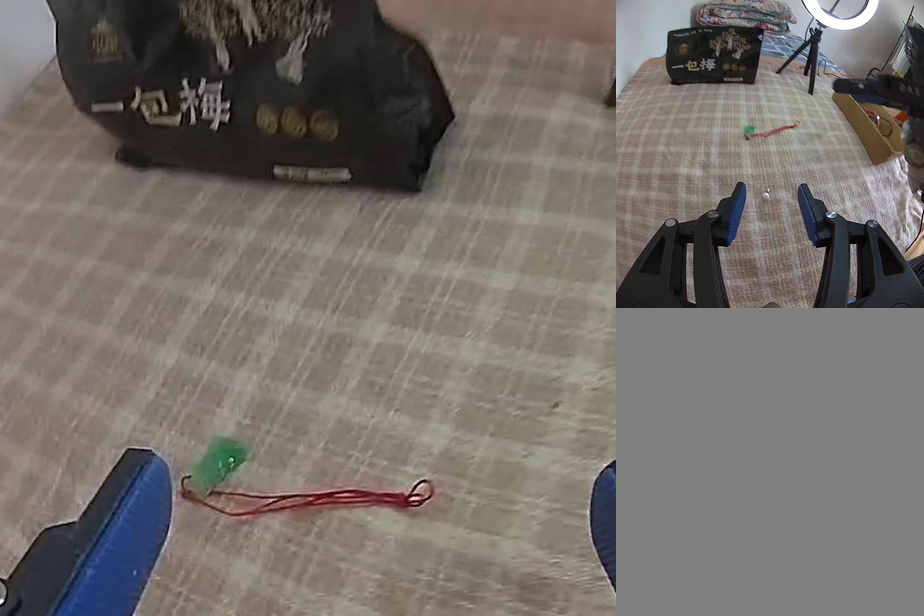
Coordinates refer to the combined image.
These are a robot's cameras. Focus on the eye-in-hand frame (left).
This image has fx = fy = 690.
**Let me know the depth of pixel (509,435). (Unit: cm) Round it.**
25

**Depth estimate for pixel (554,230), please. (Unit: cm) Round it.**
31

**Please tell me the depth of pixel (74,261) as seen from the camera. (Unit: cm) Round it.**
41

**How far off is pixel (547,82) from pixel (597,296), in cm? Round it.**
16

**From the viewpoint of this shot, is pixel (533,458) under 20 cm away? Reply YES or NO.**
NO

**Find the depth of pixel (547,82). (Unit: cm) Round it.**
38

